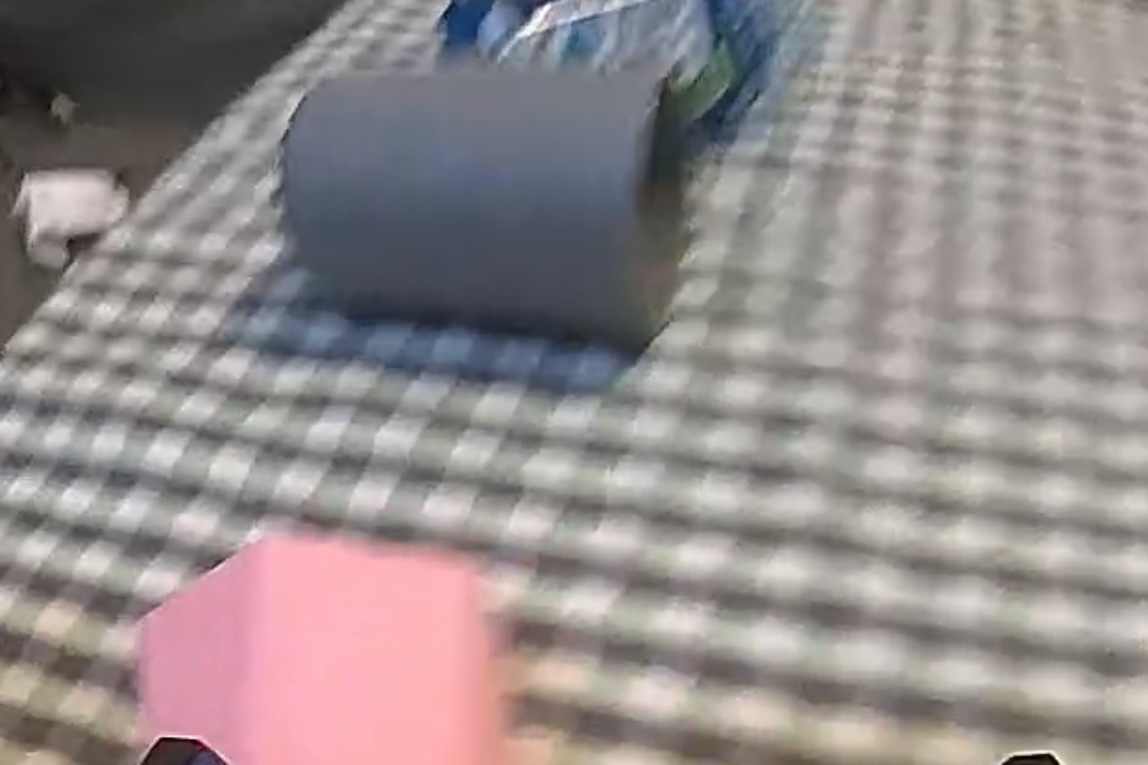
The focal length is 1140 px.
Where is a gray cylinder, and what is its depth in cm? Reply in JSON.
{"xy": [461, 193], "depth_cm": 27.6}
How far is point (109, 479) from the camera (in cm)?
28.3
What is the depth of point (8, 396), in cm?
31.2
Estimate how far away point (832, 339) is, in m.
0.303
